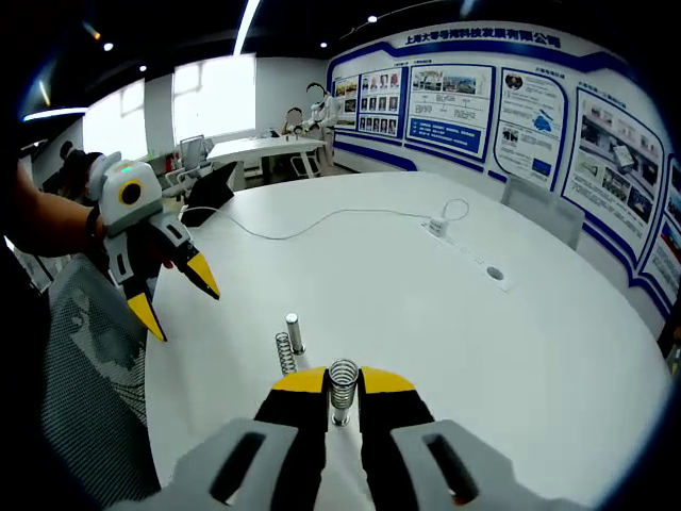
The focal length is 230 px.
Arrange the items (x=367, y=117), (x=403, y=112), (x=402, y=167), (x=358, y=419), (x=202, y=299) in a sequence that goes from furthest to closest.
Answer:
(x=367, y=117) → (x=402, y=167) → (x=403, y=112) → (x=202, y=299) → (x=358, y=419)

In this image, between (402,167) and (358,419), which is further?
(402,167)

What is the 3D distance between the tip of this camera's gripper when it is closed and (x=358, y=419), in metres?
0.101

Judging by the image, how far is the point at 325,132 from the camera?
2.285 m

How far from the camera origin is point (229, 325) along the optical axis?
0.846ft

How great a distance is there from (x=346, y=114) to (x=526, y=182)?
3729mm

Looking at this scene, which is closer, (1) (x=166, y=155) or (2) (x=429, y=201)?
(2) (x=429, y=201)

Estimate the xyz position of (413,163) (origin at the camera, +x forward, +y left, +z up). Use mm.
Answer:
(2584, -883, 1277)

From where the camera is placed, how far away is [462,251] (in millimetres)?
431

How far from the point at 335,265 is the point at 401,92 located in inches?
118.64

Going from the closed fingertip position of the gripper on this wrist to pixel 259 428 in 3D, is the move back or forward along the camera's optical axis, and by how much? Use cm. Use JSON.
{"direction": "back", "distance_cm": 7.6}

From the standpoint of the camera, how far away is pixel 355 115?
3248 mm

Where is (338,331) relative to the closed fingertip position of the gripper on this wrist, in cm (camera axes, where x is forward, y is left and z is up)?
(13.9, 1.1, -2.1)

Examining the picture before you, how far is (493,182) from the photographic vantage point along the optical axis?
5.650 ft

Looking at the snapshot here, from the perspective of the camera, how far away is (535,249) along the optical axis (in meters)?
0.475

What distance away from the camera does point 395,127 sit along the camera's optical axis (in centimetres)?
261.1

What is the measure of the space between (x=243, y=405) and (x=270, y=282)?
0.625 ft

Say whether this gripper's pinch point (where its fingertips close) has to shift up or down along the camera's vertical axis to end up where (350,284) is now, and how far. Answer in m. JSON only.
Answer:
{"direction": "up", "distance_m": 0.029}

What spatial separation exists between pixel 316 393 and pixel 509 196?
106.2cm

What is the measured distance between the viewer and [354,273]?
1.174ft

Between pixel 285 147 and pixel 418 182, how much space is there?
1546 millimetres

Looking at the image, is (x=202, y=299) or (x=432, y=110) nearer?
(x=202, y=299)

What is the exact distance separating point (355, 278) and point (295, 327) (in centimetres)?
15.8

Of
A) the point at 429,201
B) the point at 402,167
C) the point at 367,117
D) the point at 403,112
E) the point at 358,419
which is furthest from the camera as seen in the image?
the point at 367,117

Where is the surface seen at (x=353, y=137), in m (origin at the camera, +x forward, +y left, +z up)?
(3.518, -0.165, 2.203)

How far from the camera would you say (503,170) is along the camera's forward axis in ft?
5.139

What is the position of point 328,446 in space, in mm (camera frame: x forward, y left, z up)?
(152, 15, -165)
